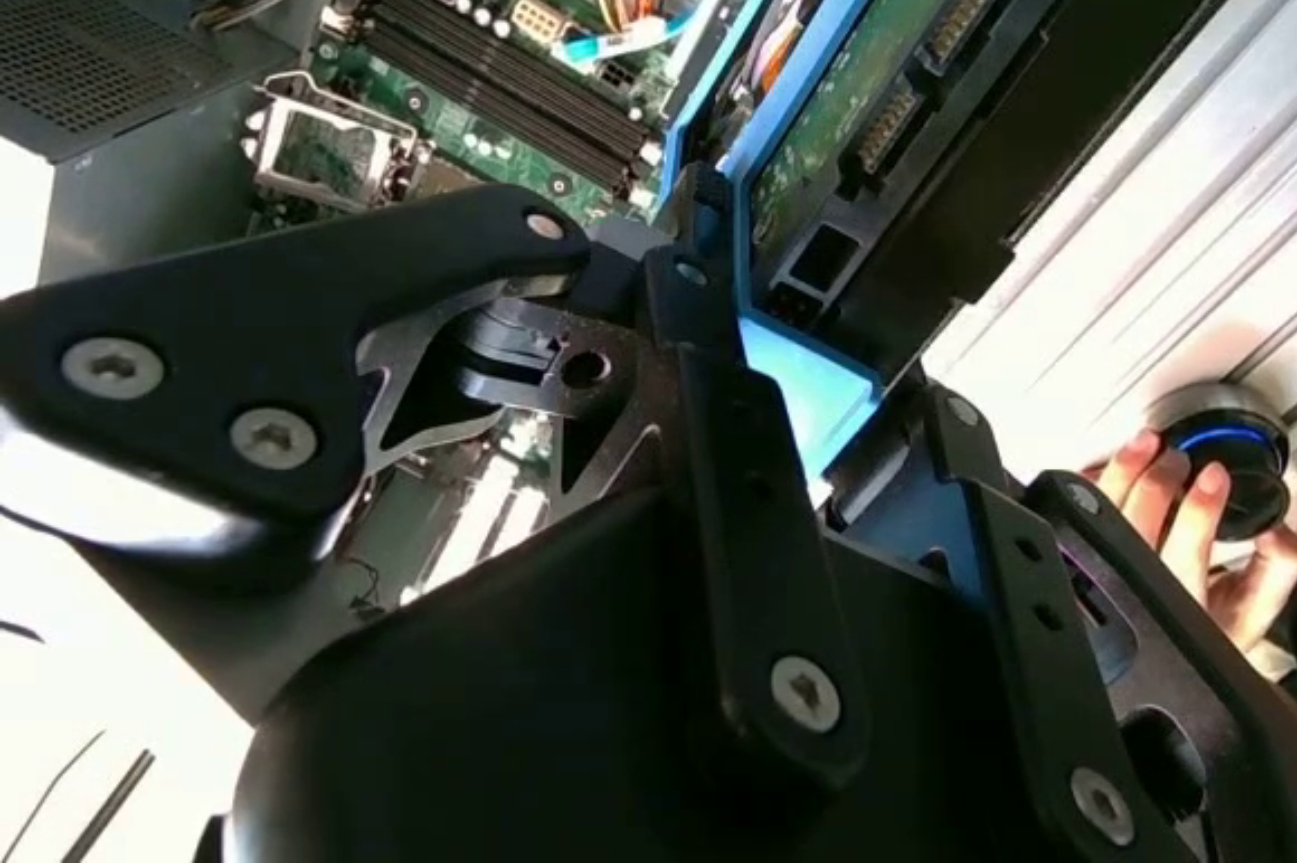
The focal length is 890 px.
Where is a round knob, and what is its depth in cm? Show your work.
Position in the image: (1235, 443)
Endpoints: (1194, 383), (1276, 527)
Size in pixels = √((1276 − 1194)² + (527 − 383)²) = 166 px
Physical size ≈ 7.6 cm
Depth = focal length × physical size / size in pixels = 890 × 7.6 / 166 = 40.7 cm
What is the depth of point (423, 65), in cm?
38.8
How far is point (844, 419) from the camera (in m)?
0.131
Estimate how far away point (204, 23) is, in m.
0.381
